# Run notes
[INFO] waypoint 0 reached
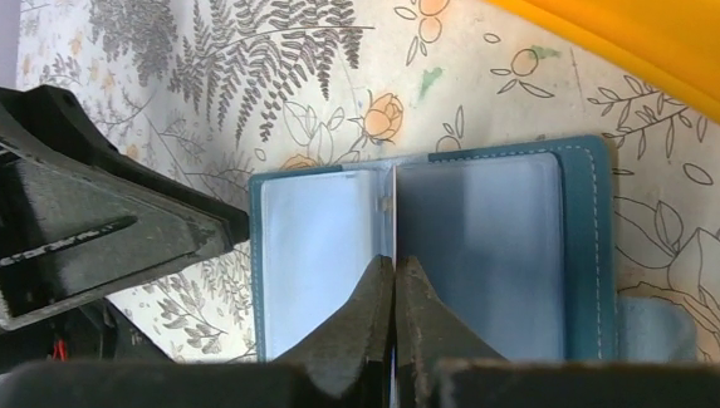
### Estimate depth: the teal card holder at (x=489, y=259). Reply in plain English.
The distance between the lens and the teal card holder at (x=489, y=259) is 15.5cm.

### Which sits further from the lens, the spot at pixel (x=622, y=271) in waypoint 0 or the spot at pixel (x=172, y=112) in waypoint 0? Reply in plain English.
Out of the spot at pixel (x=172, y=112) in waypoint 0 and the spot at pixel (x=622, y=271) in waypoint 0, the one further from the camera is the spot at pixel (x=172, y=112) in waypoint 0.

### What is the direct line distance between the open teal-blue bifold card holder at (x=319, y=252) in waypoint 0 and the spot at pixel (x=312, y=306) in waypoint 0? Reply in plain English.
Straight-line distance, the open teal-blue bifold card holder at (x=319, y=252) in waypoint 0 to the spot at pixel (x=312, y=306) in waypoint 0: 2.1cm.

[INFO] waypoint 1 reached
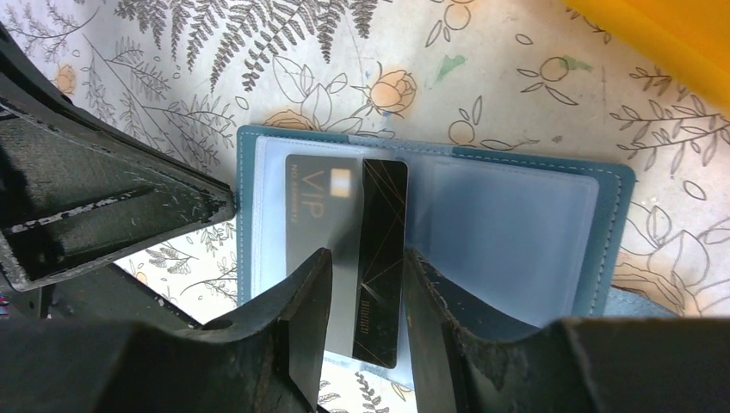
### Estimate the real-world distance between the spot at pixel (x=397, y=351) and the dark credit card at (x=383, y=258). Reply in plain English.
The spot at pixel (x=397, y=351) and the dark credit card at (x=383, y=258) are 4.0cm apart.

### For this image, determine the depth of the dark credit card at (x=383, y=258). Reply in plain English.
The distance from the camera to the dark credit card at (x=383, y=258) is 14.6cm.

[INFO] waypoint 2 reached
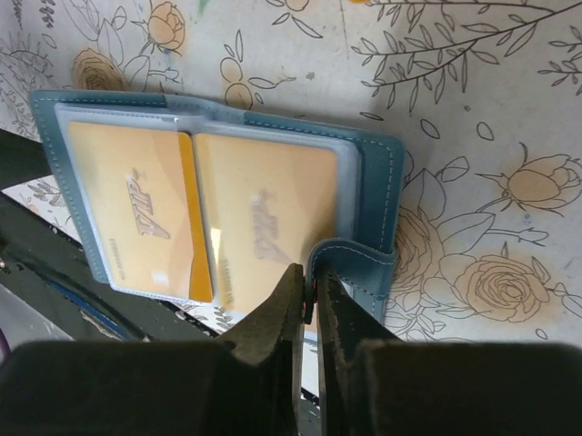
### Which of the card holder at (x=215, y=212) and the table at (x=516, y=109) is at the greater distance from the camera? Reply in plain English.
When the card holder at (x=215, y=212) and the table at (x=516, y=109) are compared by camera distance, the farther is the card holder.

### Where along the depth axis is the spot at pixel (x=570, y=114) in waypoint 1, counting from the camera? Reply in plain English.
The depth of the spot at pixel (x=570, y=114) in waypoint 1 is 12.4cm.

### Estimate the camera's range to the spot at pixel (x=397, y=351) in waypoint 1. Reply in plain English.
The spot at pixel (x=397, y=351) in waypoint 1 sits 15.2cm from the camera.

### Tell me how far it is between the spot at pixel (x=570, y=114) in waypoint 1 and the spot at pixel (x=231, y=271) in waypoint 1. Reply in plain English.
The distance separating the spot at pixel (x=570, y=114) in waypoint 1 and the spot at pixel (x=231, y=271) in waypoint 1 is roughly 17.2cm.

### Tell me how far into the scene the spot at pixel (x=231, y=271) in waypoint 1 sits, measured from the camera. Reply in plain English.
The camera is separated from the spot at pixel (x=231, y=271) in waypoint 1 by 19.8cm.

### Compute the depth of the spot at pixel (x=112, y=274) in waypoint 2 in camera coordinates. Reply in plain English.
Relative to the camera, the spot at pixel (x=112, y=274) in waypoint 2 sits at a depth of 19.8cm.

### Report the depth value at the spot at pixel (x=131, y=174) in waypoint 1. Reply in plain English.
The distance from the camera to the spot at pixel (x=131, y=174) in waypoint 1 is 15.0cm.

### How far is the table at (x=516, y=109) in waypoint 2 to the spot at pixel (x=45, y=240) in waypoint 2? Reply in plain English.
The estimated distance from the spot at pixel (x=45, y=240) in waypoint 2 to the table at (x=516, y=109) in waypoint 2 is 30.6cm.

